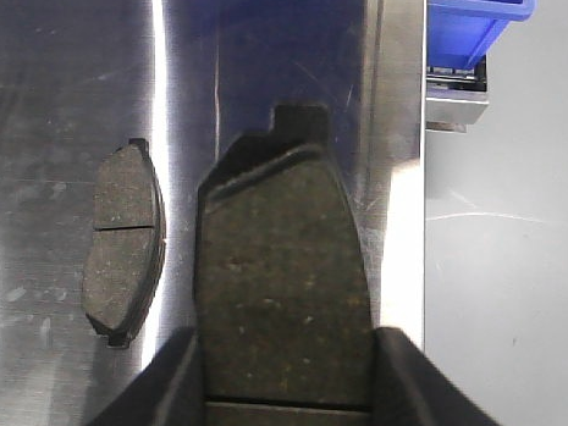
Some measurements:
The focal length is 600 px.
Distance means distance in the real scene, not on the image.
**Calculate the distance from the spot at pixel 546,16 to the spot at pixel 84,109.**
46.8 in

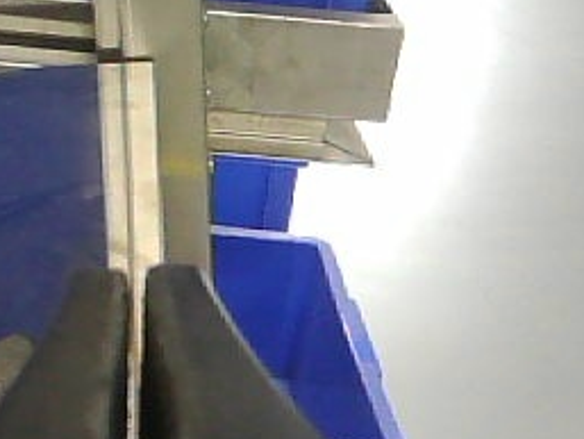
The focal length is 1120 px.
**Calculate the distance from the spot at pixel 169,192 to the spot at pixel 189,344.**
23.2 in

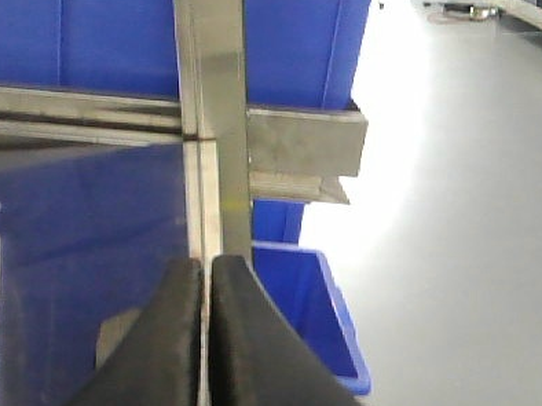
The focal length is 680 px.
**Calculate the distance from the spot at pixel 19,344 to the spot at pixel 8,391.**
1.5 in

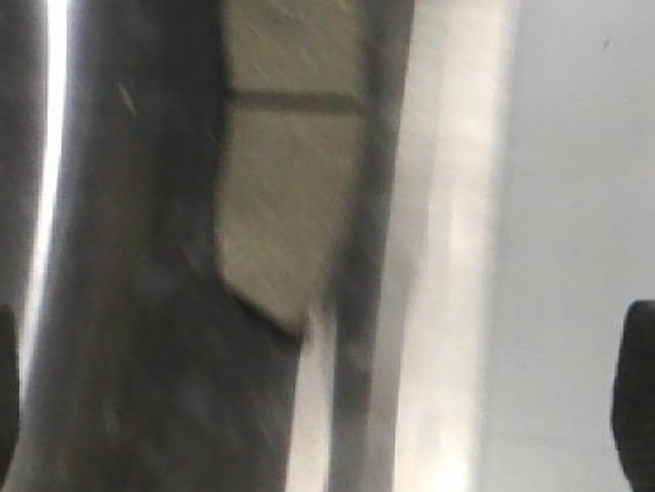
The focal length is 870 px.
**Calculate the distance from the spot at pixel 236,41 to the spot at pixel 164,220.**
2.0 in

